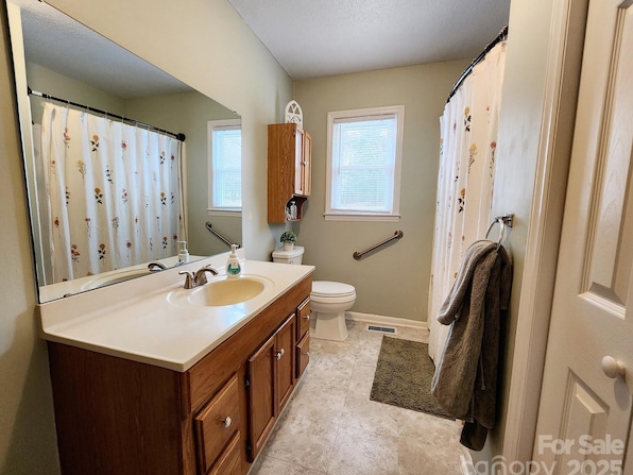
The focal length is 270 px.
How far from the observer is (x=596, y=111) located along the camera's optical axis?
680 millimetres

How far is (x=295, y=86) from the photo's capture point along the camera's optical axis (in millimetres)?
2839

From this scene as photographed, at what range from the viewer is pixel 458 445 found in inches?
55.8

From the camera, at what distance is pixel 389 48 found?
225 centimetres

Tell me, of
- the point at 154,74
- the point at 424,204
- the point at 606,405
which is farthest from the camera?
the point at 424,204

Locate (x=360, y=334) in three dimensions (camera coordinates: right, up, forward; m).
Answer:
(0.42, -0.94, 2.61)

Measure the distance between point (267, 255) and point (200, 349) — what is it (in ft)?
5.57

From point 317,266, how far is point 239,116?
1679 mm

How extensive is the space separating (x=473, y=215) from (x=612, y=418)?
1.22 metres

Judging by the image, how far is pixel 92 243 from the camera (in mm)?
1021

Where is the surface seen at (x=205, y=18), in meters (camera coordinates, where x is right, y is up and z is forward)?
(-0.65, 1.26, 1.56)

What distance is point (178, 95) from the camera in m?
1.39

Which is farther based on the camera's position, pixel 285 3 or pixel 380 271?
pixel 380 271

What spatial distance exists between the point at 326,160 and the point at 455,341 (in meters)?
2.20

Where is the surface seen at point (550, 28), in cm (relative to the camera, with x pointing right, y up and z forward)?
(66, 59, 80)

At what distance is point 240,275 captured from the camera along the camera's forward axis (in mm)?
1567

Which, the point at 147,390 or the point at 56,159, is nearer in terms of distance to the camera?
the point at 147,390

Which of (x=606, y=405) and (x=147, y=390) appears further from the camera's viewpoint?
(x=147, y=390)

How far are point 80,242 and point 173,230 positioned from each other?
46cm

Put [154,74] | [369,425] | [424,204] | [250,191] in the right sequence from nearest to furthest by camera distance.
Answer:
[154,74], [369,425], [250,191], [424,204]

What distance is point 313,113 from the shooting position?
2.81 meters

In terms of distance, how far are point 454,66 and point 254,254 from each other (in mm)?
2401

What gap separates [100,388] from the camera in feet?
2.60
